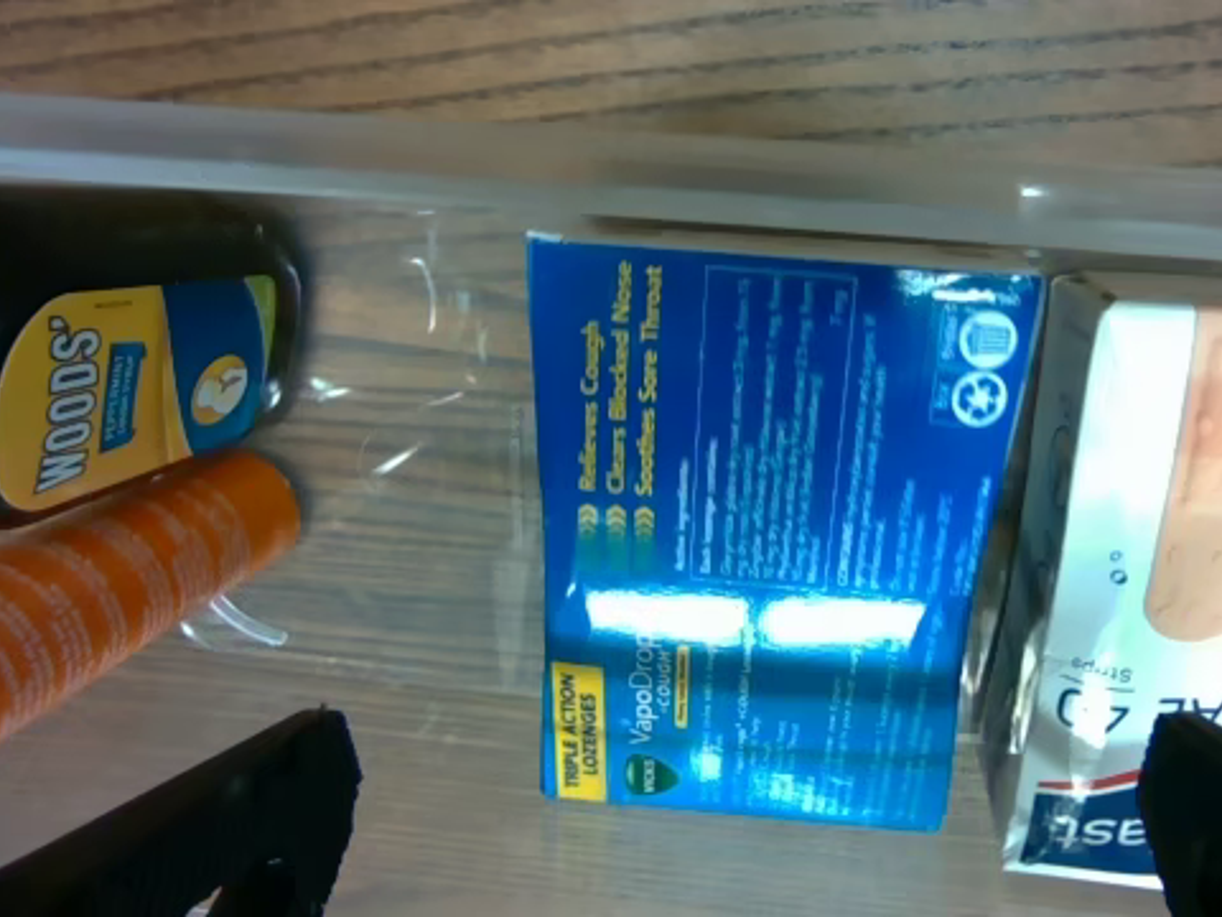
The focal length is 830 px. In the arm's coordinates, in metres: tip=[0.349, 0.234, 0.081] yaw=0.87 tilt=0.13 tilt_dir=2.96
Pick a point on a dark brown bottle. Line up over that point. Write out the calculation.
Dark brown bottle: pixel (113, 294)
Where the gripper would land: (756, 563)
Offset right in the picture ≈ -0.101 m
Offset up in the picture ≈ 0.047 m
Picture right, in the arm's axes = (cos(yaw), sin(yaw)) = (cos(0.87), sin(0.87)) = (0.645, 0.764)
Picture up, in the arm's axes = (-sin(yaw), cos(yaw)) = (-0.764, 0.645)
Move = offset right × picture right + offset up × picture up = -0.101 × (0.645, 0.764) + 0.047 × (-0.764, 0.645) = (-0.101, -0.047) m
Target = tip + move = (0.349, 0.234) + (-0.101, -0.047) = (0.248, 0.187) m
Length of the move = √((-0.101)² + (-0.047)²) = 0.111 m
Lined up to begin with (within 0.02 m)? 0.111 ≥ 0.02, so no
